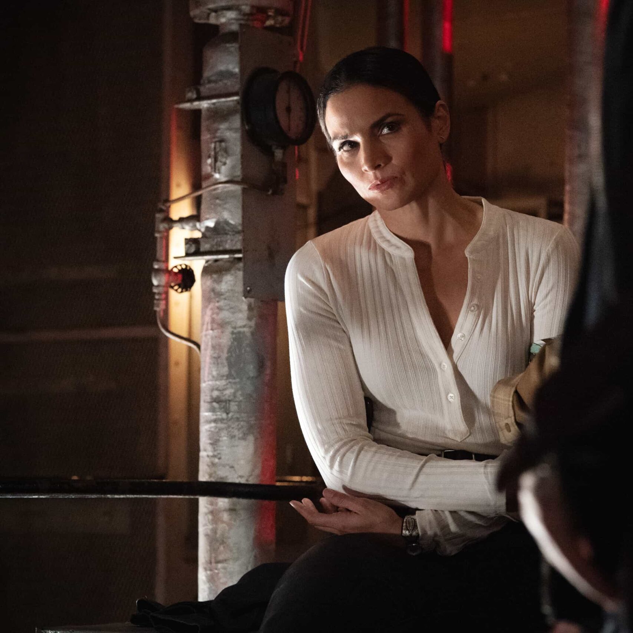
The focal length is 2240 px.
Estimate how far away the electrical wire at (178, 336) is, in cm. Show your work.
Opposite edges: (156, 318), (199, 353)
Actual size ≈ 9.2 cm
Size in the image = √((199 - 156)² + (353 - 318)²) = 55 px
Distance = focal length · actual size / size in the image = 2240 · 9.2 / 55 = 374.7 cm
